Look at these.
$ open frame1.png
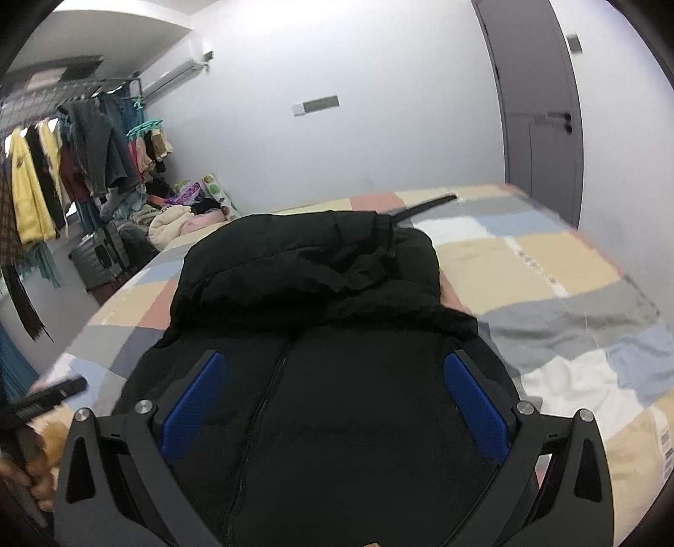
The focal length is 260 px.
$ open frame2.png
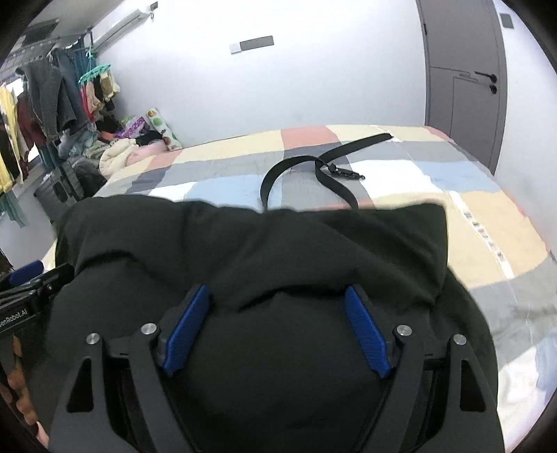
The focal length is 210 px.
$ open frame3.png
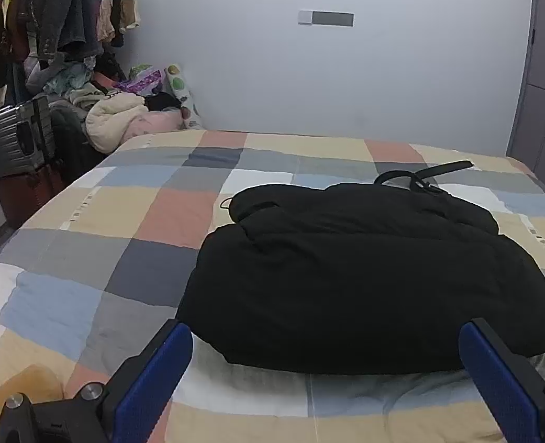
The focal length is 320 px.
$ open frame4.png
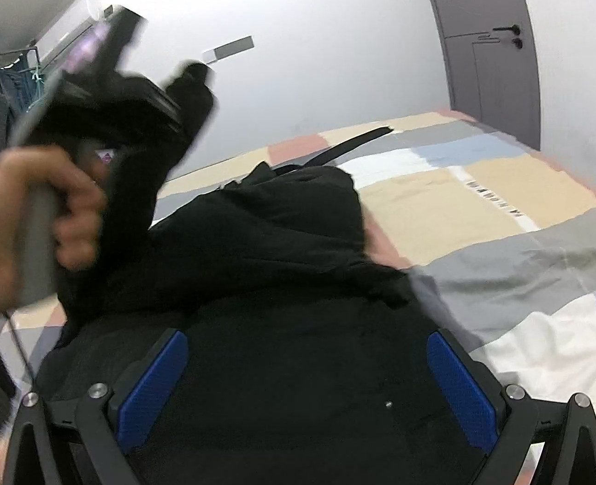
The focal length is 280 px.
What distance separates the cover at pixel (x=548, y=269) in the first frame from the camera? 0.406 m
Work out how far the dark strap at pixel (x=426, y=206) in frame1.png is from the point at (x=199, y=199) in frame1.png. 1.923 m
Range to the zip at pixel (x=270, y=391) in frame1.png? 0.278 m
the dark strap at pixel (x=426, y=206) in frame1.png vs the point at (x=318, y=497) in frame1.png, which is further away the dark strap at pixel (x=426, y=206) in frame1.png
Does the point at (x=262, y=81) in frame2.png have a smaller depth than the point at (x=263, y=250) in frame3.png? no
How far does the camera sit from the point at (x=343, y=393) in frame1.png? 0.258 m
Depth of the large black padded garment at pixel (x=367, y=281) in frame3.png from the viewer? 0.353 m
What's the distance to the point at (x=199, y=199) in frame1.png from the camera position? 1.953 m
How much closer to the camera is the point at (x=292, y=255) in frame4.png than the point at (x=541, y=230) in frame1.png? 0.233 m
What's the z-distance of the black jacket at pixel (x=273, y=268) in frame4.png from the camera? 0.297 m
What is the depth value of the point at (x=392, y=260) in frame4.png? 0.353 m
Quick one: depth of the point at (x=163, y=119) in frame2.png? 1.609 m
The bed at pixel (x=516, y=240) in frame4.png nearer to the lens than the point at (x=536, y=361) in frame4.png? no
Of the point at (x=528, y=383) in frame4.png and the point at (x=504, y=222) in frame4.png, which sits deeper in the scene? the point at (x=504, y=222) in frame4.png
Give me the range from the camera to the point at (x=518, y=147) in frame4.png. 0.518 m
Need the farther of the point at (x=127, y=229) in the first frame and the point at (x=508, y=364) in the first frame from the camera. the point at (x=127, y=229) in the first frame
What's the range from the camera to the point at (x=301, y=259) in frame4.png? 0.300 m
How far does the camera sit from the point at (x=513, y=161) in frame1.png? 1.441 m
